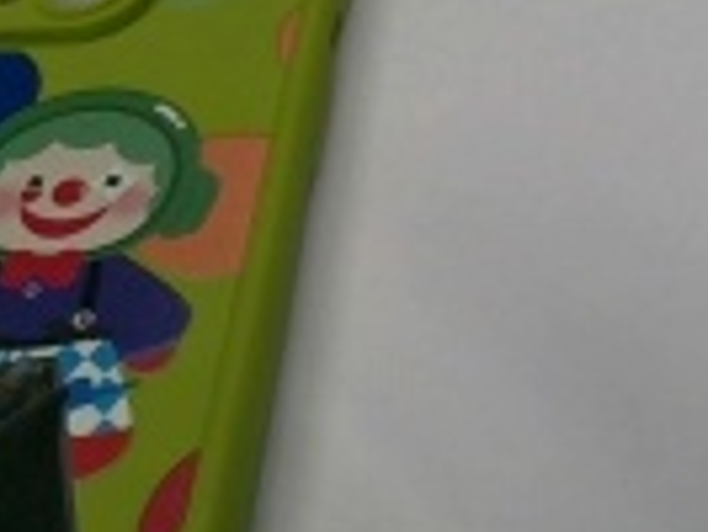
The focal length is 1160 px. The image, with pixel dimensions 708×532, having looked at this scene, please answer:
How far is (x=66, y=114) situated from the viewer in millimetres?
208

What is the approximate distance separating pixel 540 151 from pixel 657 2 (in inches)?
1.77

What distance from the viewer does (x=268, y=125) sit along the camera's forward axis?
19.8cm

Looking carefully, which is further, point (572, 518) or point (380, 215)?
point (380, 215)

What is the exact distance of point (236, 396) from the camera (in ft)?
0.540

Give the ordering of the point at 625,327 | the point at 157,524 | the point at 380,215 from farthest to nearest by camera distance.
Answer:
the point at 380,215 > the point at 625,327 > the point at 157,524

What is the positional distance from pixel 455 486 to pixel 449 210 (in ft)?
0.172

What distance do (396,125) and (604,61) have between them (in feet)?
0.132

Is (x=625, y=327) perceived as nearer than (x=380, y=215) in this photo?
Yes

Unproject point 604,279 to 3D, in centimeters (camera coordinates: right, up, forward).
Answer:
(4.0, -0.2, 18.0)

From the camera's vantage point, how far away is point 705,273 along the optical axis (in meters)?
0.177

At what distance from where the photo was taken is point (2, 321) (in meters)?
0.180

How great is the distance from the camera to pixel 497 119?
0.676 ft

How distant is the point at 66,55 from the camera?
8.61 inches

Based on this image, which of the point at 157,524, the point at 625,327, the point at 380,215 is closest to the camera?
the point at 157,524

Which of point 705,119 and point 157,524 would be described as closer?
point 157,524

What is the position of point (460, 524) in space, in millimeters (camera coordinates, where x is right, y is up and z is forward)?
(15, -36, 158)

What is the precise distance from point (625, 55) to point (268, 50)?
2.55 inches

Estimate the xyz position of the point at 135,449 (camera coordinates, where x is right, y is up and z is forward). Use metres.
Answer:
(-0.029, -0.025, 0.161)

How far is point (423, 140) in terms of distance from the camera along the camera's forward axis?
20.6 cm

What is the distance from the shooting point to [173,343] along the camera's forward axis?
6.76 inches

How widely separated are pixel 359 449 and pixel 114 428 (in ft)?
0.111
